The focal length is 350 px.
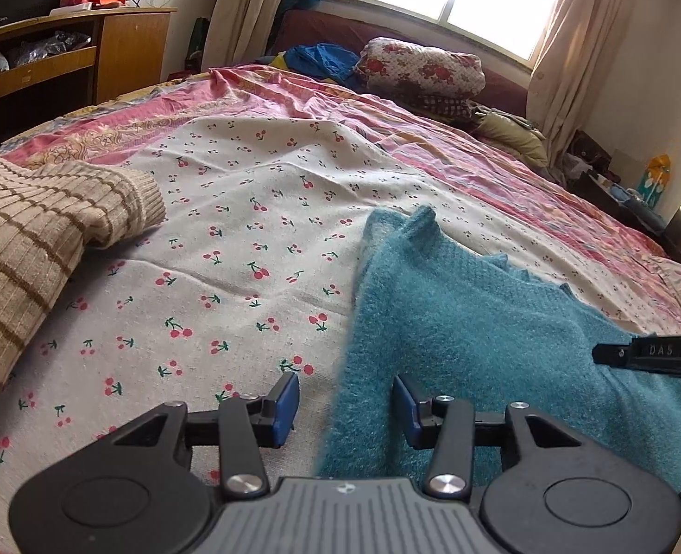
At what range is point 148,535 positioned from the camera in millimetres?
38

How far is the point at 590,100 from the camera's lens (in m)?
1.573

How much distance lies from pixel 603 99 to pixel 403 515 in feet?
8.544

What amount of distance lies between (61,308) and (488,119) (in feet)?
5.651

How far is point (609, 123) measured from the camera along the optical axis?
1.605 meters

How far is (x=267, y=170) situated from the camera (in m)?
0.355

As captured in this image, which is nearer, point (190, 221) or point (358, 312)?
point (358, 312)

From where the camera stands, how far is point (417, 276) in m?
0.232

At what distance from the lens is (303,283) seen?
24.9 cm

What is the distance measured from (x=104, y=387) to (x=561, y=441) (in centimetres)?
20.5

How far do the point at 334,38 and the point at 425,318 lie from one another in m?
2.052

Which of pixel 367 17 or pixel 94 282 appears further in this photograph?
pixel 367 17

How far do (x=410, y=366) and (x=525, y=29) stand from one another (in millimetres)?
2544

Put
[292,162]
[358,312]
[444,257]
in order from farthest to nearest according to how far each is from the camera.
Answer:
[292,162] → [444,257] → [358,312]

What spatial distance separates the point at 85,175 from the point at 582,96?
2351 millimetres

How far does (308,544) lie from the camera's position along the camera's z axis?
43 millimetres

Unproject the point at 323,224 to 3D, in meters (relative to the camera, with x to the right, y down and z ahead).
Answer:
(-0.017, -0.050, 0.332)

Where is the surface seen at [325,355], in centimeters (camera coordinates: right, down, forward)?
(-0.9, 4.7, 20.4)

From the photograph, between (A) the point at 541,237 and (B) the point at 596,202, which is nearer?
(A) the point at 541,237

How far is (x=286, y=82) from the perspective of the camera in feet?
2.872

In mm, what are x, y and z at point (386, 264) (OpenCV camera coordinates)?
(29, -8, 218)

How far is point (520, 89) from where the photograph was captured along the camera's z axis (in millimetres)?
1667

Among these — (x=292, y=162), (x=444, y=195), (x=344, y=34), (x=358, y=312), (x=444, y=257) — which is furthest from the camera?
(x=344, y=34)
